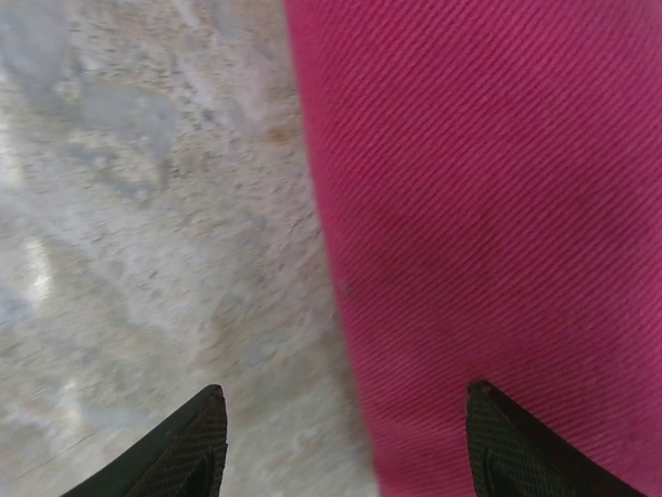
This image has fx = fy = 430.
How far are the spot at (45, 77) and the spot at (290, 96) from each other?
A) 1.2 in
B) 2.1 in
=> B) 2.1 in
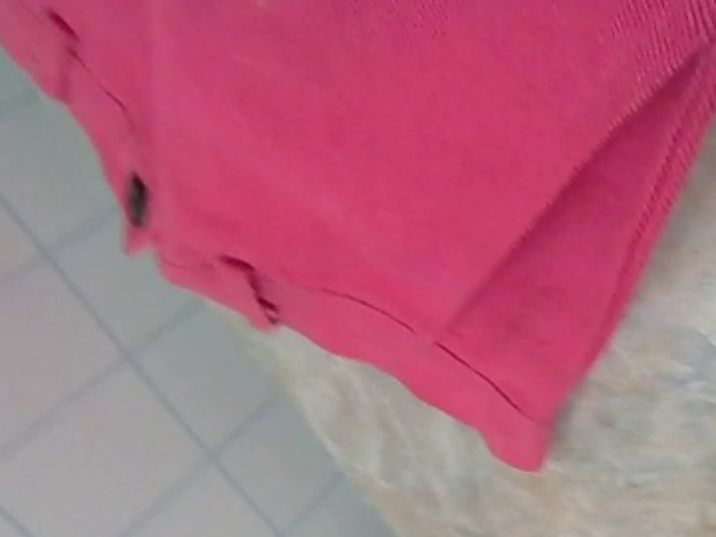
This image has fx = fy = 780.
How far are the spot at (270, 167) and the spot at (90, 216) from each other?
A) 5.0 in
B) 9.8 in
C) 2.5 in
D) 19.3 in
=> B) 9.8 in
